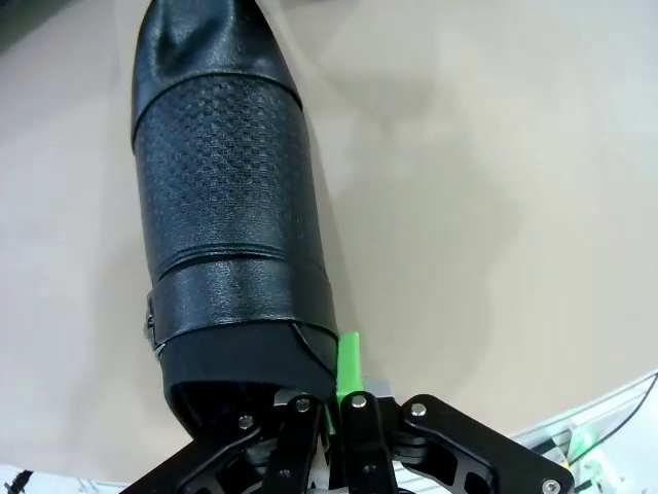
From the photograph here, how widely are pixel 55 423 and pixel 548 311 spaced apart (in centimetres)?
40.8

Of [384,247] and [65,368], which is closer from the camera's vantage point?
[384,247]

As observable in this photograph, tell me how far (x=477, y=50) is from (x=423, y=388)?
8.03 inches

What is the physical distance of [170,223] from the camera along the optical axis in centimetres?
12.6

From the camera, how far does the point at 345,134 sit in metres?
0.181

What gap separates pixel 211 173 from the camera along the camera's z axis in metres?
0.127

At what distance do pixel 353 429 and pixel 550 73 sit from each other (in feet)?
0.673

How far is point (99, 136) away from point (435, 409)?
0.213 metres

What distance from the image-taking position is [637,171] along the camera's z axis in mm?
183

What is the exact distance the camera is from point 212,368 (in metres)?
0.104

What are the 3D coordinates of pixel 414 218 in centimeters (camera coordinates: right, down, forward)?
(4.4, -1.8, 19.4)

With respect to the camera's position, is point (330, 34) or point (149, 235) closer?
point (149, 235)

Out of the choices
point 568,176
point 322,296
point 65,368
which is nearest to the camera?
point 322,296

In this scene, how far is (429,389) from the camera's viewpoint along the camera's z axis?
0.227 m

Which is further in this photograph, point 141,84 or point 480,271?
point 480,271

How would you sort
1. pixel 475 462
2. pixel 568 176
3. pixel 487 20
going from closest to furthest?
pixel 475 462 → pixel 487 20 → pixel 568 176

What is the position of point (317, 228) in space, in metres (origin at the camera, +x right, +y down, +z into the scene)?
(-0.006, -0.009, 0.142)

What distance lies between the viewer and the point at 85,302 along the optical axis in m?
0.208

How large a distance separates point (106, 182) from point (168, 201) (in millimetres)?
93

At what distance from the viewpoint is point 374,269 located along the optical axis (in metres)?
0.202

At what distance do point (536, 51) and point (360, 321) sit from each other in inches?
7.34

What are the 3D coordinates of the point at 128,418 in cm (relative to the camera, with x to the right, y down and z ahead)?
(-15.6, 12.6, 23.7)

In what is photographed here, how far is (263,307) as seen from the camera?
0.113 meters
